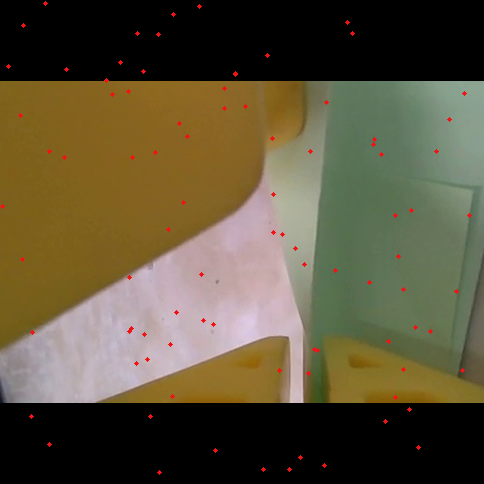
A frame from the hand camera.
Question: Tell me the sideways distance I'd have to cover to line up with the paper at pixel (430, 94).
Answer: 0.024 metres to the right.

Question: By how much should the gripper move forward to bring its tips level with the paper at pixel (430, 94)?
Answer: Approx. 0.023 metres.

